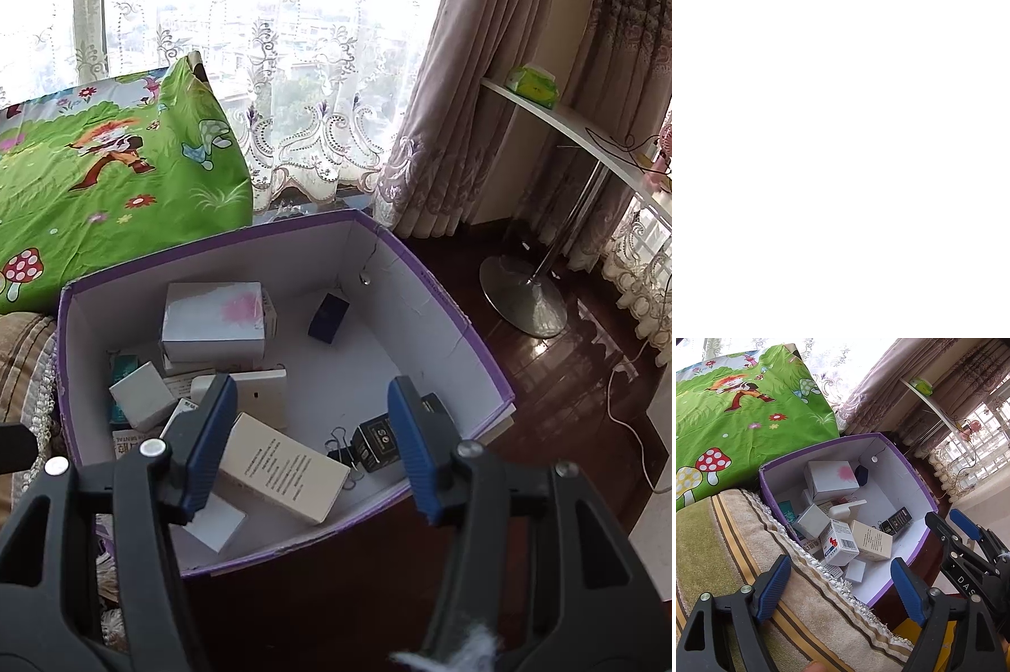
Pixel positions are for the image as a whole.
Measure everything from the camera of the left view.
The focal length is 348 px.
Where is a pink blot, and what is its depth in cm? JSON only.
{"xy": [243, 308], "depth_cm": 29.9}
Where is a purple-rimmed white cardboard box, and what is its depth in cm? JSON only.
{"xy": [443, 300], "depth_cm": 28.5}
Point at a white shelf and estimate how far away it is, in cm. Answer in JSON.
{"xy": [578, 131], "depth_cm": 60.5}
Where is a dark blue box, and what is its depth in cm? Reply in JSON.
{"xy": [329, 316], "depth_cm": 37.1}
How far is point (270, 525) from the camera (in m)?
0.237
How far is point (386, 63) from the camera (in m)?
0.824
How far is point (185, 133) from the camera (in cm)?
42.0
